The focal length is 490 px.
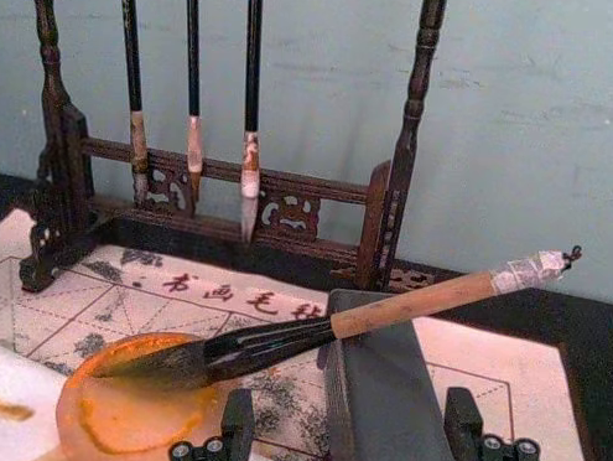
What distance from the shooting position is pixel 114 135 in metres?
0.51

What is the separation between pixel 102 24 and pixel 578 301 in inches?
19.79

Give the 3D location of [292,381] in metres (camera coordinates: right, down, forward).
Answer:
(-0.008, 0.096, 0.307)

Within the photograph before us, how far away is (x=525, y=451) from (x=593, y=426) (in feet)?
0.70

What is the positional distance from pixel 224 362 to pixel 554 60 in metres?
0.32

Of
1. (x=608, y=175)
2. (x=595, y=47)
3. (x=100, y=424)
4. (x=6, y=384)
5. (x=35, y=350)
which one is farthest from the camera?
(x=608, y=175)

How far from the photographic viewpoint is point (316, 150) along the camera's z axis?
1.486ft

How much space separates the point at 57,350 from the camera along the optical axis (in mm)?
320

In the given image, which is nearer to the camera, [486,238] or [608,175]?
[608,175]

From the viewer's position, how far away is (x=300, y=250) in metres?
0.35

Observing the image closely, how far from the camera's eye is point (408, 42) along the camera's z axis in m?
0.39

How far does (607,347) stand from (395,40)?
0.30m

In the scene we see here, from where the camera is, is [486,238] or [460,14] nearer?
[460,14]

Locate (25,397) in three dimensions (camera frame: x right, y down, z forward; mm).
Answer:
(-160, 95, 279)

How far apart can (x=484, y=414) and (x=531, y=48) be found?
0.27 meters

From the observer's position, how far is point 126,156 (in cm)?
35.5

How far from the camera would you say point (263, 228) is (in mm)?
360

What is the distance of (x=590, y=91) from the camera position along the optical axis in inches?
14.39

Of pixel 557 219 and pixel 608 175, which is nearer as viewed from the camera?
pixel 608 175

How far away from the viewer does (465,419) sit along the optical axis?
0.15 metres

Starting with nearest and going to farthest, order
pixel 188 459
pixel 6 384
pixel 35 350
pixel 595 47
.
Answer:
pixel 188 459
pixel 6 384
pixel 35 350
pixel 595 47

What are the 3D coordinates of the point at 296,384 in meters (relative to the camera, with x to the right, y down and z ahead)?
(-0.006, 0.097, 0.304)

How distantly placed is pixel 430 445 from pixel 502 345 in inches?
7.16
